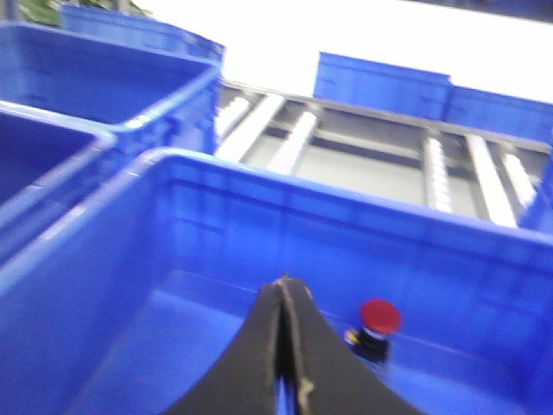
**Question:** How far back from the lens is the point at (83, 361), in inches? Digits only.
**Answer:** 14

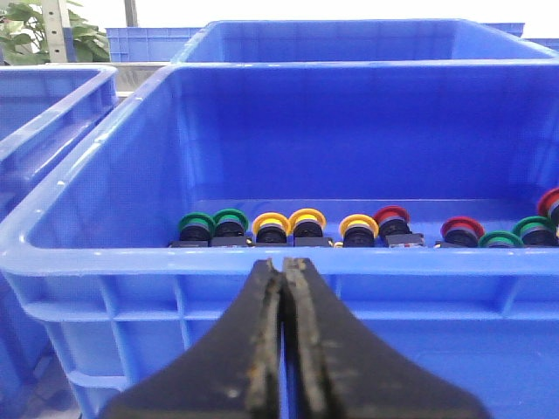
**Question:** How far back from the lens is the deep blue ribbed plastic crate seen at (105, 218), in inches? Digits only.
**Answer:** 10

